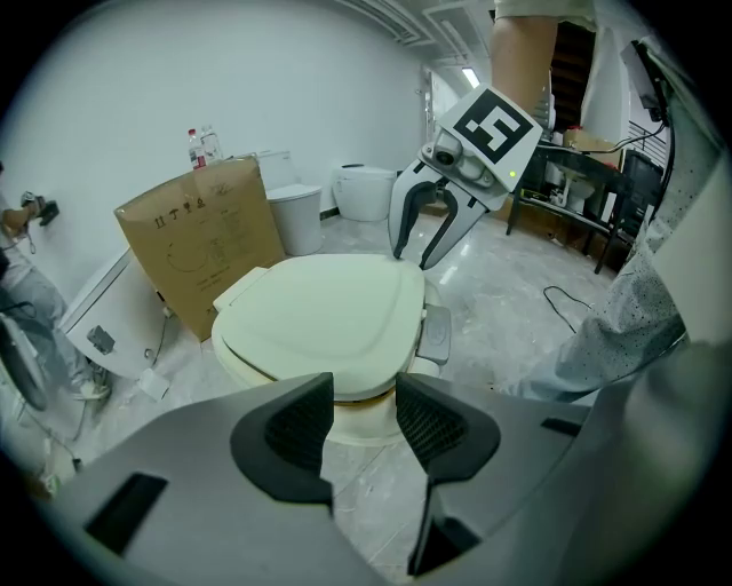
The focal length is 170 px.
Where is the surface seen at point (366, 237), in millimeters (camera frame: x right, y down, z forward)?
(11, -426, 1352)

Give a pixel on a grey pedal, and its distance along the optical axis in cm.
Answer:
[436,335], 13.3 cm

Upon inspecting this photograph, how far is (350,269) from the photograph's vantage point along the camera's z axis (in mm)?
192

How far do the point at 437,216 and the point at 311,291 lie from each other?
192.9 centimetres

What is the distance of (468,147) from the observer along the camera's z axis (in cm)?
11.5

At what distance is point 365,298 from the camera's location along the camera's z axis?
0.151 meters

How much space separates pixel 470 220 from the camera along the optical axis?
0.519 ft

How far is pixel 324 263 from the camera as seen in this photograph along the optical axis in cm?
20.9

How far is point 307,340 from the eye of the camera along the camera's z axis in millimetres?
130

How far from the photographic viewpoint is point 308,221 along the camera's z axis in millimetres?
1044

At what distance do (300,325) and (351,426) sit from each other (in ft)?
0.288

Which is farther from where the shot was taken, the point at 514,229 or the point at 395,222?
the point at 514,229

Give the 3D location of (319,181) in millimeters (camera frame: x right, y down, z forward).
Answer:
(-456, -1100, 1548)

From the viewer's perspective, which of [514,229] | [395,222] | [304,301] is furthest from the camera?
[514,229]

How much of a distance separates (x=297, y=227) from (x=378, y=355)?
3.644 ft

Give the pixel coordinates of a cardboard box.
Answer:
(200, 235)

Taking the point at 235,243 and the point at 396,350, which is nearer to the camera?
the point at 396,350

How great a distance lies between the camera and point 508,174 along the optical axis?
10.7cm

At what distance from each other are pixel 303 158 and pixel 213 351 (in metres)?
1.659
